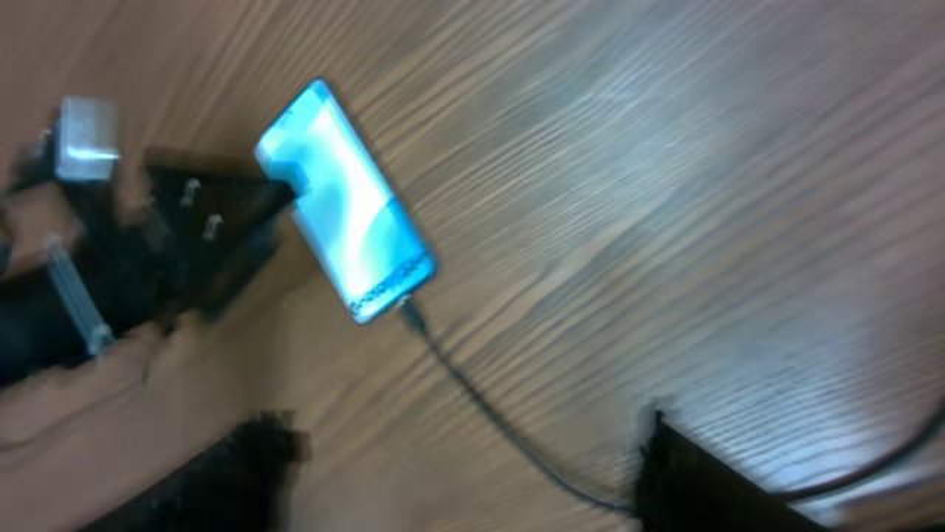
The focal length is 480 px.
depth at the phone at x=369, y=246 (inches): 12.9
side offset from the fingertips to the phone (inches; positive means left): 2.7
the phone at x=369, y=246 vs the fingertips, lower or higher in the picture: higher
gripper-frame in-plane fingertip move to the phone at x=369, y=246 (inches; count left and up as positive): [2.7, -2.1]
